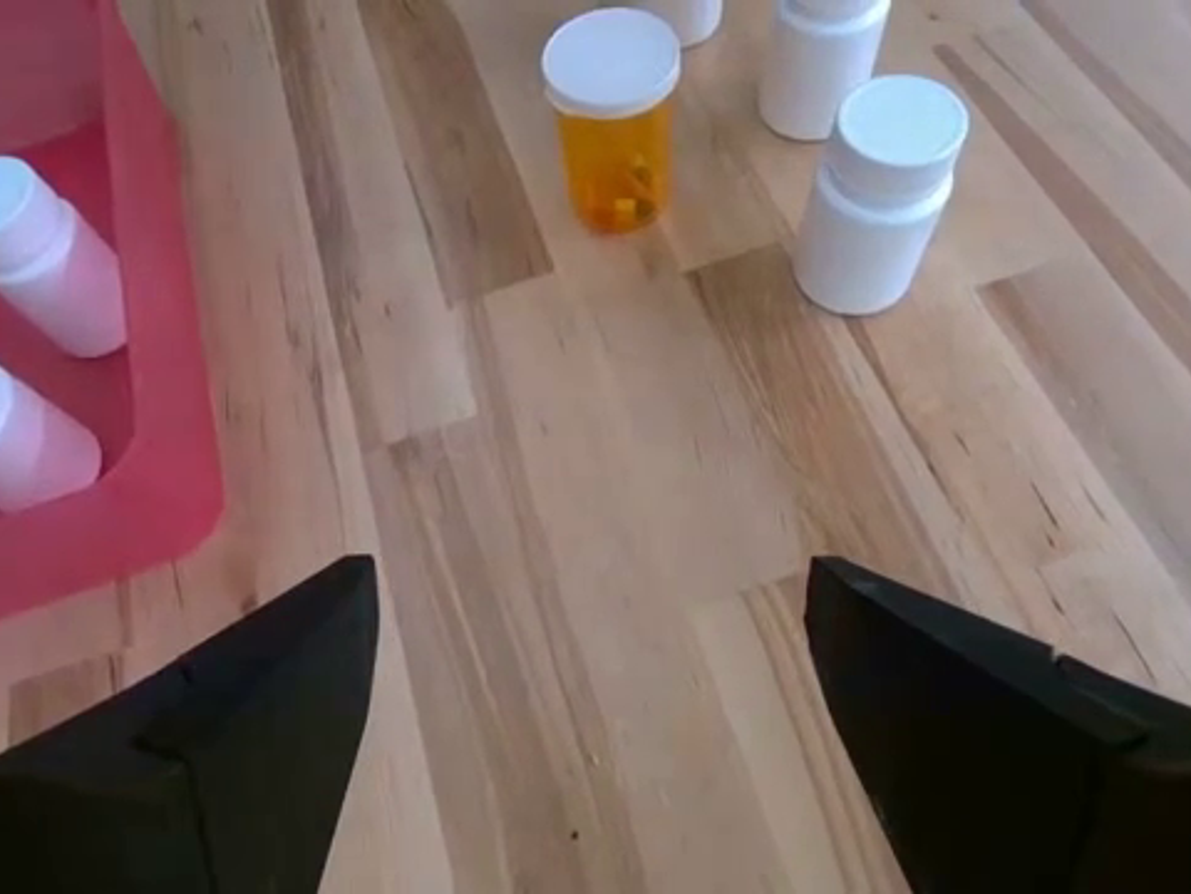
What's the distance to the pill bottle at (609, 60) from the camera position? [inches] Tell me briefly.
Approximately 10.2 inches.

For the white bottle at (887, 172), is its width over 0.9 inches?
Yes.

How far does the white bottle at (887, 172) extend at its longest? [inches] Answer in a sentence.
It comes to about 3.0 inches.

